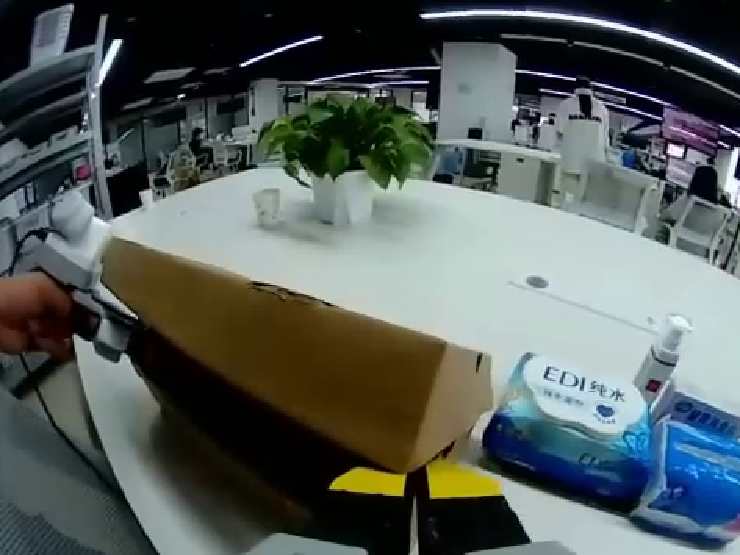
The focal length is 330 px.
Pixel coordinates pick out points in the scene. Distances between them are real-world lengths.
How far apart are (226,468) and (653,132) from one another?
7.130m

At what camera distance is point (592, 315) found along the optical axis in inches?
16.18

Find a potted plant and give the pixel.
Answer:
[343,152]

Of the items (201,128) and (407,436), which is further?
(201,128)

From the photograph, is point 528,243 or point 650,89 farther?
point 650,89

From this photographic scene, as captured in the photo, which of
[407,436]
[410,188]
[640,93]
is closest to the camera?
[407,436]

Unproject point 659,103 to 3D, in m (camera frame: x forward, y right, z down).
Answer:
(3.634, 5.037, -3.418)

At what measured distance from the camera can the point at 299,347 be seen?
109 millimetres

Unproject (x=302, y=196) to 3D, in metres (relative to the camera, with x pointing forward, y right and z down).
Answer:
(1.053, -0.225, -0.268)

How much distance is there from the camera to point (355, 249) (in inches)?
24.97

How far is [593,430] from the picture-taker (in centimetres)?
17.4

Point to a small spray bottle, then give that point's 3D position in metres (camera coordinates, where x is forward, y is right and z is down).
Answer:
(664, 347), at (0.205, 0.262, 0.058)

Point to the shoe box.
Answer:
(291, 355)

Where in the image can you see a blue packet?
[706, 480]

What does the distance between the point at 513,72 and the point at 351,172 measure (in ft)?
18.135

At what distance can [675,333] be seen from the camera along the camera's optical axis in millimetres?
195

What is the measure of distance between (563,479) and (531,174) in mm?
3093

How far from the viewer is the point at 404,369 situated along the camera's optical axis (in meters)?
0.092

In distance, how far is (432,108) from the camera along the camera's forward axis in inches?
214.45

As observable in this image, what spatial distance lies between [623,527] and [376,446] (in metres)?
0.248

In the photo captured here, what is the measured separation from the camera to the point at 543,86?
492.5 cm

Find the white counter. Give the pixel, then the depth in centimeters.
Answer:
(526, 293), 47.3 centimeters
